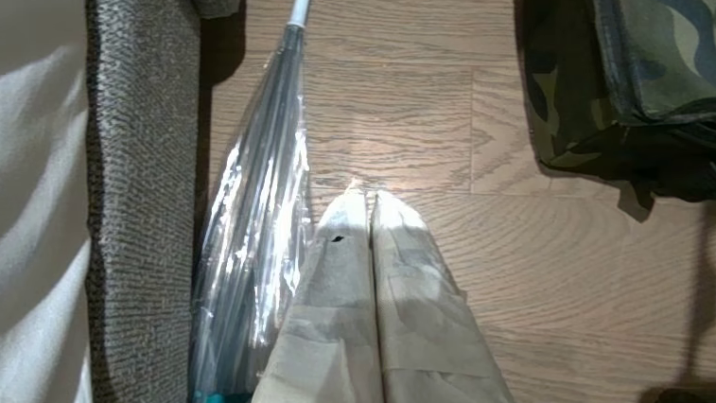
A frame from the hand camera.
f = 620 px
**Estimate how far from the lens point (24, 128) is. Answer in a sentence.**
The estimated depth of point (24, 128) from the camera is 21.8 centimetres.

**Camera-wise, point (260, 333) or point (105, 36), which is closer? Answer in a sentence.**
In this photo, of point (260, 333) and point (105, 36), the one closer to the camera is point (105, 36).

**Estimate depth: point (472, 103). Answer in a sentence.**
Measured from the camera, point (472, 103) is 64.7 centimetres away.

